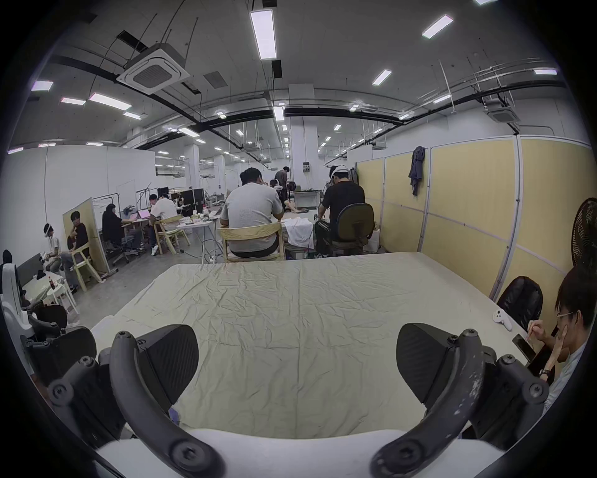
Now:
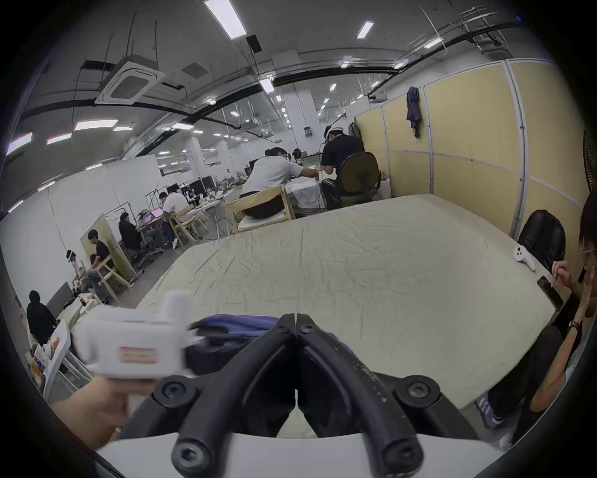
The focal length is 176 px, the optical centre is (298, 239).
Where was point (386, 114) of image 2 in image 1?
[387, 166]
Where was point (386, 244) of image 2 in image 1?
[382, 302]
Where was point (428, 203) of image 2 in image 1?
[419, 262]
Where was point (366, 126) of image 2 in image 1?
[365, 174]
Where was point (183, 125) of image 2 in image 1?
[189, 131]
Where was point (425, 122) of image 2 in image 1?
[425, 182]
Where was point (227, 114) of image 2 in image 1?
[232, 131]
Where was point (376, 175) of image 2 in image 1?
[370, 225]
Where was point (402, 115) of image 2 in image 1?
[404, 172]
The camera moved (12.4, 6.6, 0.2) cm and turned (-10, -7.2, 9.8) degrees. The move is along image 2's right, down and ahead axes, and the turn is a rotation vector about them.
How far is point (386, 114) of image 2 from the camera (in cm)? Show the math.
Same point in image 1: (387, 166)
Lens distortion: too large to triangulate
Depth: about 174.5 cm
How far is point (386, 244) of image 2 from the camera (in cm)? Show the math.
Same point in image 1: (382, 302)
Lens distortion: too large to triangulate
Depth: about 67.9 cm
